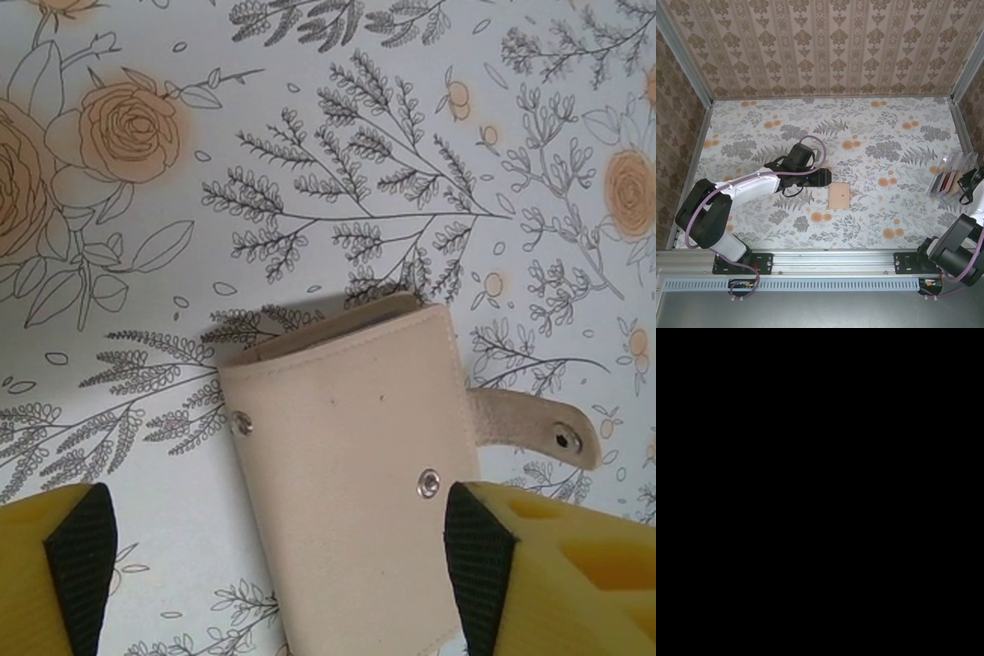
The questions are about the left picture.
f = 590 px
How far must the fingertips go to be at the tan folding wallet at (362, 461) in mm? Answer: 76mm
